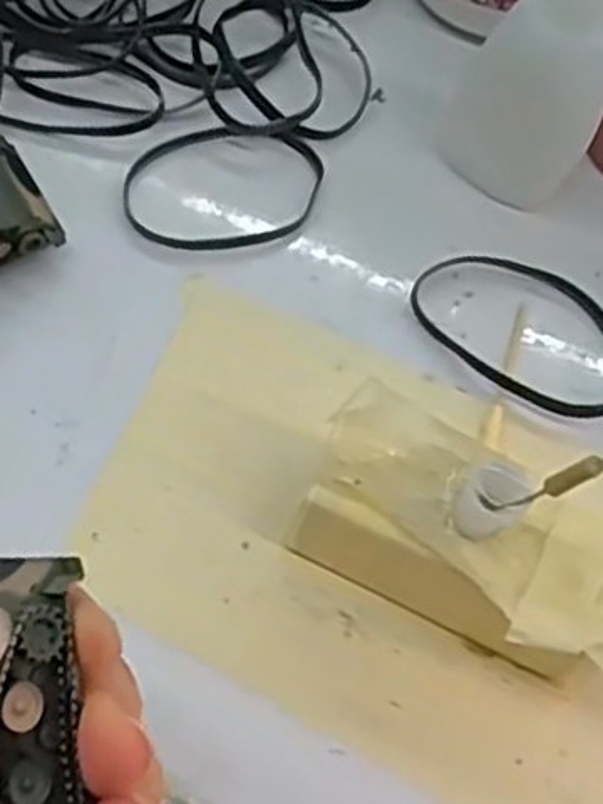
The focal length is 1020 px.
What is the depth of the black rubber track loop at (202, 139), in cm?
33.5
